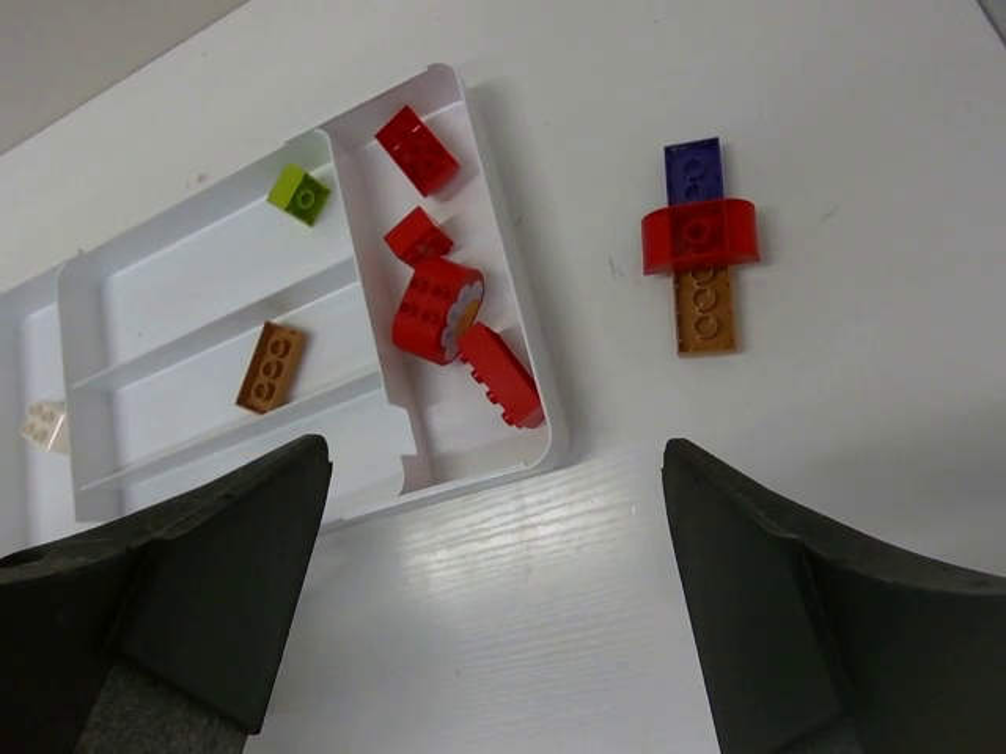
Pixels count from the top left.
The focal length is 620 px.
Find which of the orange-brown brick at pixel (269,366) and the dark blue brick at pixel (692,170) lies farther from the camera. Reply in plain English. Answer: Of the orange-brown brick at pixel (269,366) and the dark blue brick at pixel (692,170), the one sitting further away is the orange-brown brick.
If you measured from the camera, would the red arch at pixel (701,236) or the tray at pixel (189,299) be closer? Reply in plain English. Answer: Comparing the red arch at pixel (701,236) and the tray at pixel (189,299), the smaller distance from the camera belongs to the red arch.
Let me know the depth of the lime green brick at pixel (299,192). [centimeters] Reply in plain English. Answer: The camera sees the lime green brick at pixel (299,192) at a depth of 43 cm.
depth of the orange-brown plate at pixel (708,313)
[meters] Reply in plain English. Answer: The orange-brown plate at pixel (708,313) has a depth from the camera of 0.34 m.
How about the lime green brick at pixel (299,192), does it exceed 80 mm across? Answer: No
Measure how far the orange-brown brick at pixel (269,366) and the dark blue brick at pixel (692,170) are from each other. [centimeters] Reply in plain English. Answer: The distance of the orange-brown brick at pixel (269,366) from the dark blue brick at pixel (692,170) is about 31 cm.
